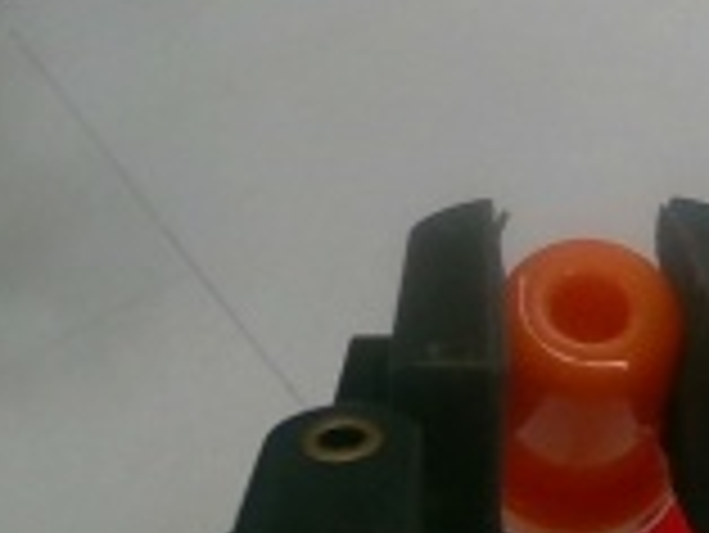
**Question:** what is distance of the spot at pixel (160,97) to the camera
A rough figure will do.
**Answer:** Its depth is about 14 inches.

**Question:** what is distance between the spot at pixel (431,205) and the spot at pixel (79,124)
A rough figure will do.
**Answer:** Close to 6 inches.

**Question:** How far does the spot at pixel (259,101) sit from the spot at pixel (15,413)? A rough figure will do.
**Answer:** approx 5 inches

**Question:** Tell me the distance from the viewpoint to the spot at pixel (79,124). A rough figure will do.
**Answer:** It's 14 inches away.

